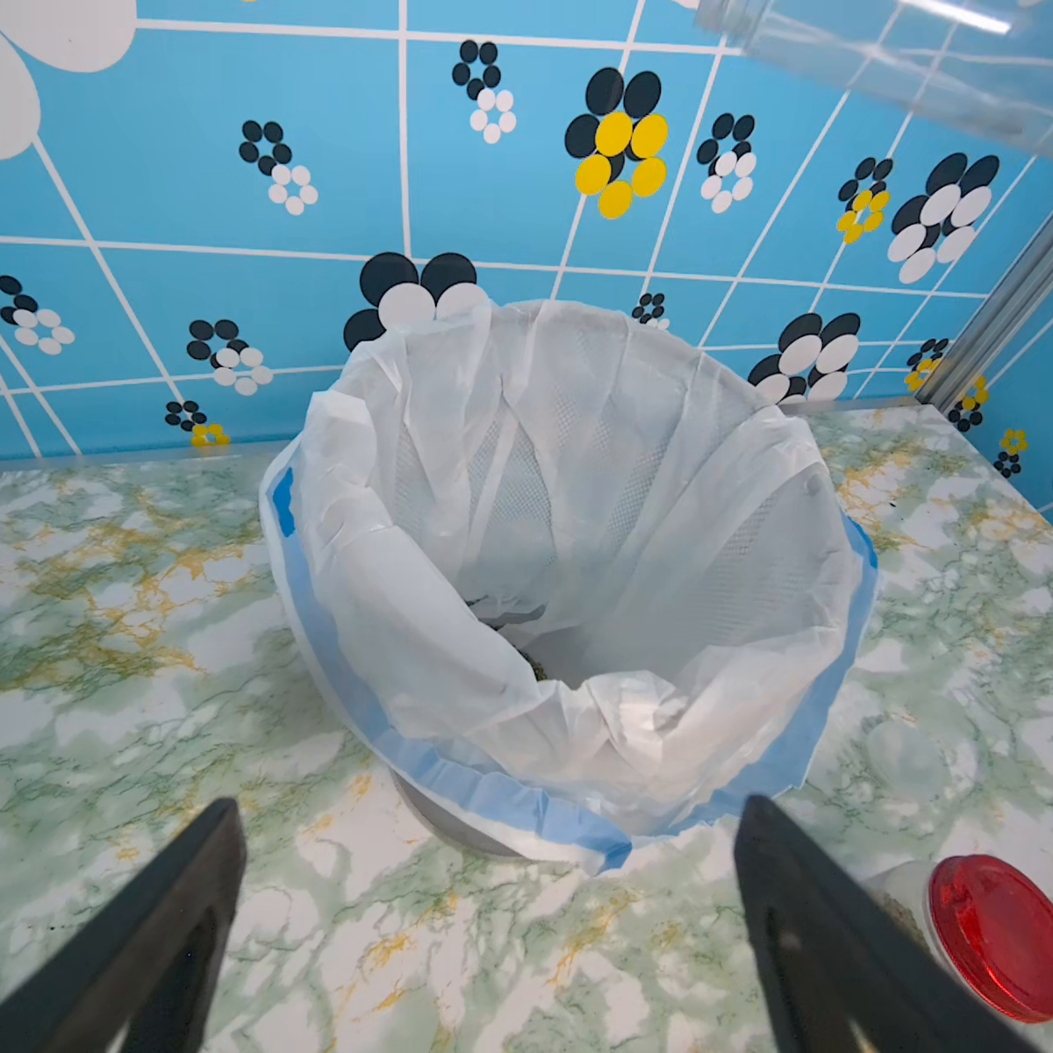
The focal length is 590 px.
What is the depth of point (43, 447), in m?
0.58
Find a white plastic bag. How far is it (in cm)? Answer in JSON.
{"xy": [552, 480], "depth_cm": 41.9}
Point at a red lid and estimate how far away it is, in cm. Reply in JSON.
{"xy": [1008, 941], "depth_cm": 28.9}
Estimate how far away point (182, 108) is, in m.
0.42
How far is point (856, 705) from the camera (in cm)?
51.1
